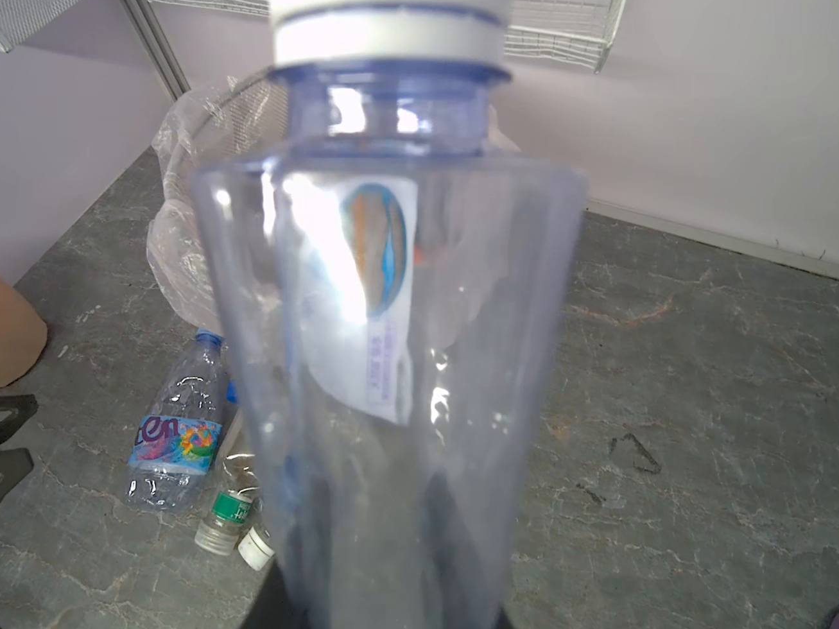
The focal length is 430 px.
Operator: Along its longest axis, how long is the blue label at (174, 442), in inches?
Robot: ~3.5 inches
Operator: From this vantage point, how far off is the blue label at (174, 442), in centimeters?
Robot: ~46.7 centimeters
